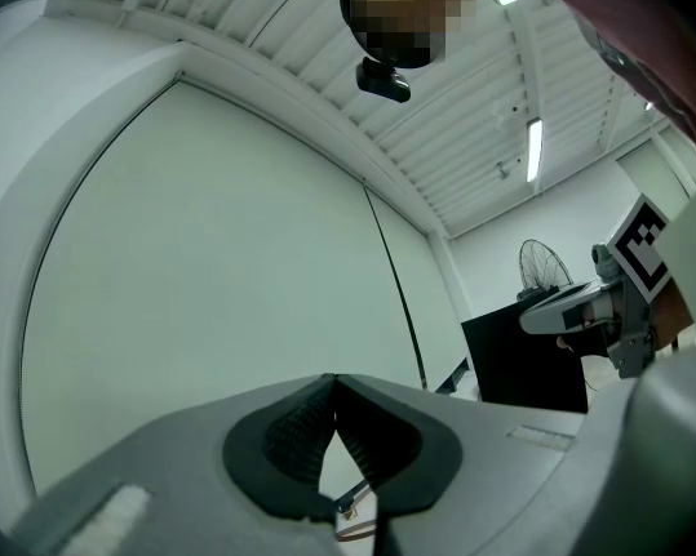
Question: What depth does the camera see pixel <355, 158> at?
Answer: 64.3 in

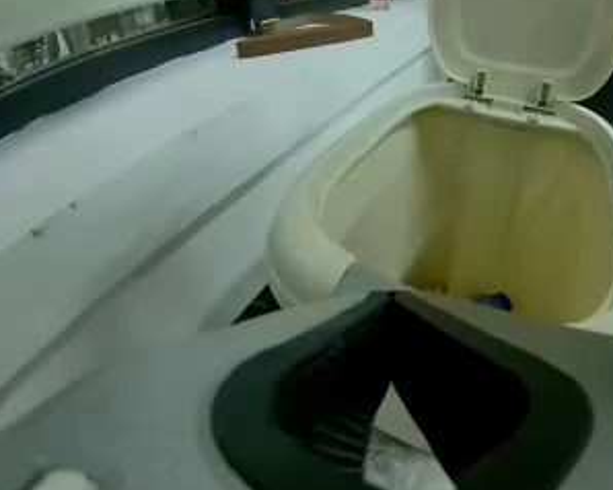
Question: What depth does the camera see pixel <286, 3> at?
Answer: 24.6 in

